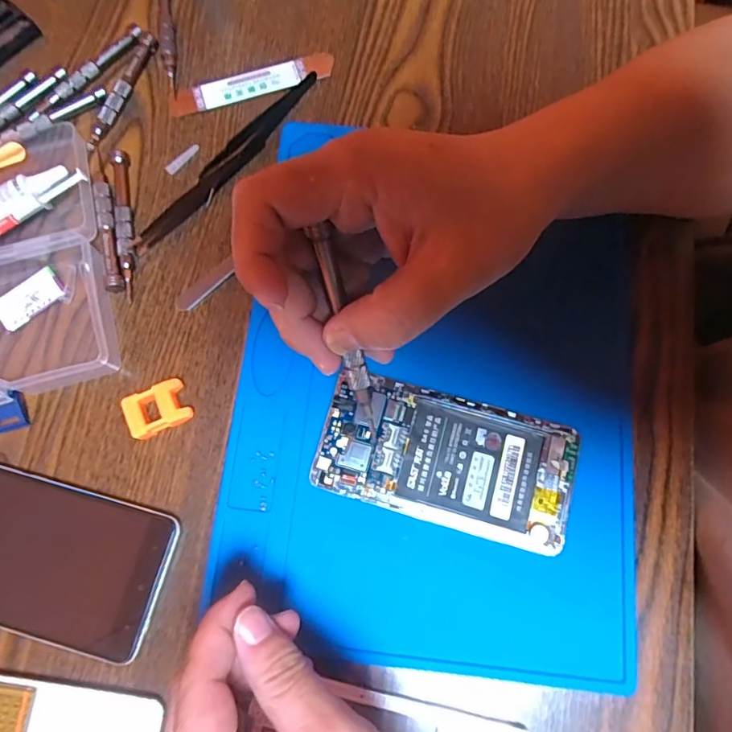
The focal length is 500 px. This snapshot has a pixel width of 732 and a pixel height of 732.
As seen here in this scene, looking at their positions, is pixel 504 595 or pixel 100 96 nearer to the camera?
pixel 504 595

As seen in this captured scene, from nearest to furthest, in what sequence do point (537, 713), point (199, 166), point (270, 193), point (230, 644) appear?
point (270, 193) → point (230, 644) → point (537, 713) → point (199, 166)

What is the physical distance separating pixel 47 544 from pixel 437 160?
27.7 centimetres

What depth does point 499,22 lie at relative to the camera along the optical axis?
36.3cm

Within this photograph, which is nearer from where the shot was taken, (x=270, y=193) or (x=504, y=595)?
(x=270, y=193)

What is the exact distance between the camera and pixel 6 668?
265 mm

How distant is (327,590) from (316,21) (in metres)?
0.384

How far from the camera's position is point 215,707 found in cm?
18.1

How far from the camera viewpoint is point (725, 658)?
0.257 metres

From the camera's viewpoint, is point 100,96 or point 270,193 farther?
point 100,96

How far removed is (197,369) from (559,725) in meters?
0.274

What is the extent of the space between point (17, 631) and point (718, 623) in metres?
0.367

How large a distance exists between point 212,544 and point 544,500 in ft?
0.606

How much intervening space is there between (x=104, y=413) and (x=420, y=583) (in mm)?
208

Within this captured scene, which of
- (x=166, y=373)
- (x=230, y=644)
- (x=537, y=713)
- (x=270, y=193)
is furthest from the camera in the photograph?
(x=166, y=373)

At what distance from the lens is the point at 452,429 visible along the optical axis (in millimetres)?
288

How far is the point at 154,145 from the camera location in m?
0.344

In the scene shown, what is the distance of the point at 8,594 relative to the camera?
267 mm

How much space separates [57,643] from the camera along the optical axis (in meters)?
0.263

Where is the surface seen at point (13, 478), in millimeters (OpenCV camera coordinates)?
(-197, 63, 282)

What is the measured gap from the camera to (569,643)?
0.872ft

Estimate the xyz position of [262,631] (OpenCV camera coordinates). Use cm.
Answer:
(-4.3, 11.0, 20.8)

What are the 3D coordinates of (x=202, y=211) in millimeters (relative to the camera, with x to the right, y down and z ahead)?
(-108, -101, 332)
